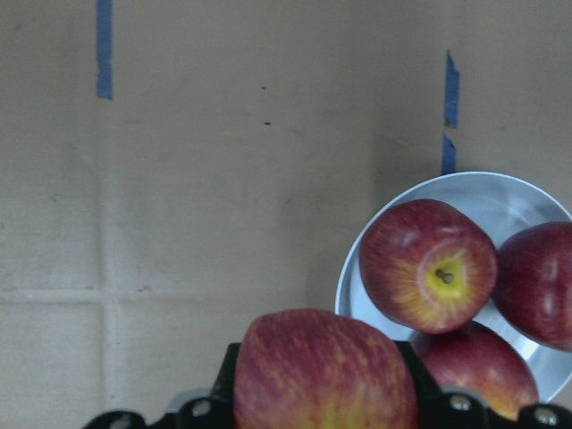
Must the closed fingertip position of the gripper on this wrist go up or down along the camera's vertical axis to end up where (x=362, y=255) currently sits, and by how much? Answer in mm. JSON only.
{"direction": "up", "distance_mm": 34}

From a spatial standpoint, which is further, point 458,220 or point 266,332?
point 458,220

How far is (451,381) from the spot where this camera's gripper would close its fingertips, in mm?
121

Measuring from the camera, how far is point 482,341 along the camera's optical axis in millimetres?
251

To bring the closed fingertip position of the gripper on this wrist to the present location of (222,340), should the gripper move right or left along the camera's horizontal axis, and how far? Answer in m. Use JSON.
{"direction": "left", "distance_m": 0.058}

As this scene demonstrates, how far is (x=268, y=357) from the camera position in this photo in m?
0.127

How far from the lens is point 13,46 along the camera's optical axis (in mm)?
271

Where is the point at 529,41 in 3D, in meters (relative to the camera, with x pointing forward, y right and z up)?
(0.289, 0.170, 0.122)

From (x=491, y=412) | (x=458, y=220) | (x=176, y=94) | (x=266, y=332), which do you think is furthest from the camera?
(x=176, y=94)

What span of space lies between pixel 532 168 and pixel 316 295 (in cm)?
17.9

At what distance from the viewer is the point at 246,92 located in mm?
282

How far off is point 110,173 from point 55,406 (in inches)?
6.64

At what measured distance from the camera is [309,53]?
0.282m

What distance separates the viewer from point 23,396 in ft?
0.949

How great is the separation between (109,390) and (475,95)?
33.1 centimetres

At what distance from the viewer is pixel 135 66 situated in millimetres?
277

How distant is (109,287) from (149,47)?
165 mm

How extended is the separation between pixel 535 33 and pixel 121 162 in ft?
0.986

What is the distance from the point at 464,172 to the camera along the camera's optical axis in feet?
0.892

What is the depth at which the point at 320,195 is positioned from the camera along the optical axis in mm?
290

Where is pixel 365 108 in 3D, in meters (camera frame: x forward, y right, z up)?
(0.287, 0.054, 0.074)

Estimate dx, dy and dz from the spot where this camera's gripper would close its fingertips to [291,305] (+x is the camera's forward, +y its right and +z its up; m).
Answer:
(0.135, -0.009, -0.006)

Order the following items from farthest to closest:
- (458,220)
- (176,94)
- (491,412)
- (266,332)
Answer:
(176,94) → (458,220) → (266,332) → (491,412)

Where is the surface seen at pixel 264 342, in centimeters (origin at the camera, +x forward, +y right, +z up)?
(13.3, -0.7, -4.1)

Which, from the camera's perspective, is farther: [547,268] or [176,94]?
[176,94]

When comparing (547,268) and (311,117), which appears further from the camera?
(311,117)

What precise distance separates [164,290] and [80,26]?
0.608 feet
